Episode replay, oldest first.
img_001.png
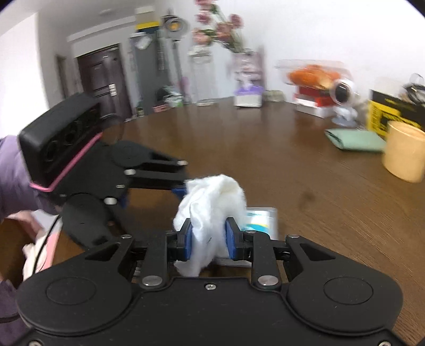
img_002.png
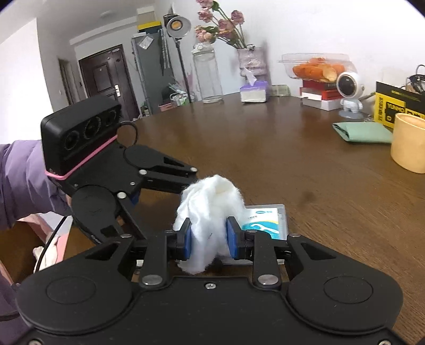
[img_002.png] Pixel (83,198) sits 14.6 cm from the camera.
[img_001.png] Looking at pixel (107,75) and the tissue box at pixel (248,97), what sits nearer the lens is the tissue box at pixel (248,97).
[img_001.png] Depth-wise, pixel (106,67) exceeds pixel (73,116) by 327.1 cm.
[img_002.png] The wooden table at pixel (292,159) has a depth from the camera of 30.9 cm.
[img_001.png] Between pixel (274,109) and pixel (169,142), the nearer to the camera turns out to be pixel (169,142).
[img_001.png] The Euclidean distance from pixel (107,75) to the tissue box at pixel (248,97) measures 407.6 cm.
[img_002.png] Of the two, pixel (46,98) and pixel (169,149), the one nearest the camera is pixel (169,149).
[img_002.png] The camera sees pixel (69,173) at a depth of 15.0 cm.
